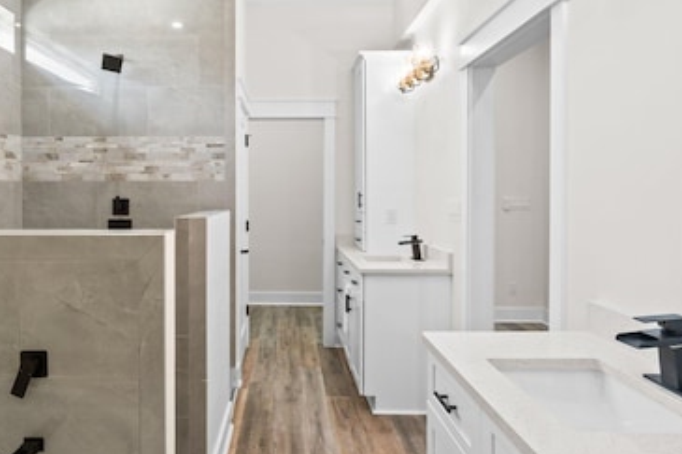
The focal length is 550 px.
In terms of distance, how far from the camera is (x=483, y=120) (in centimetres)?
311

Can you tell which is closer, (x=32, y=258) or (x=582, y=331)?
(x=32, y=258)

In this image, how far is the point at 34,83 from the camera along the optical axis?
3.58m

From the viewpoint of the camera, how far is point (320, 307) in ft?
20.5

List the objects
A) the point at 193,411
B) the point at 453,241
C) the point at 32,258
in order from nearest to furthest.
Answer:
the point at 32,258, the point at 193,411, the point at 453,241

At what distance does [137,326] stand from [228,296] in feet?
6.24

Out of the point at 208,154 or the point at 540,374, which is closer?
the point at 540,374

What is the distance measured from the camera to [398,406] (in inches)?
136

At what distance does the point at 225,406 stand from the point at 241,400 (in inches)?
20.5

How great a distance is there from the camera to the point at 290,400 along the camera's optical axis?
11.6 ft

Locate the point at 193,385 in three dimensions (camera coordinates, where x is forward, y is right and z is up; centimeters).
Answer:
(227, -63, -66)

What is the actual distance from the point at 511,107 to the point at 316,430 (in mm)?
3358

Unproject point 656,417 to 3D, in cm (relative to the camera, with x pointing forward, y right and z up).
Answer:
(135, 70, -43)

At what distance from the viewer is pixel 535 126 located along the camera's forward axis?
5.12 metres

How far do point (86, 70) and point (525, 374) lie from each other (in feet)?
11.1

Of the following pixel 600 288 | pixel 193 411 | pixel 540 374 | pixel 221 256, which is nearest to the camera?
pixel 540 374

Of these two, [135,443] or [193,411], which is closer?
[135,443]

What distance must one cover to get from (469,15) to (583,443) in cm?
249

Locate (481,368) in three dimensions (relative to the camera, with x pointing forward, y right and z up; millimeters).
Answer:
(1499, 354, -366)

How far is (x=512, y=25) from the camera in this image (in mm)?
2413

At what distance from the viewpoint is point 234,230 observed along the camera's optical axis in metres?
3.69

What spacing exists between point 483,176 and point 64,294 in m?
2.36

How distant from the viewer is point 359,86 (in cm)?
440
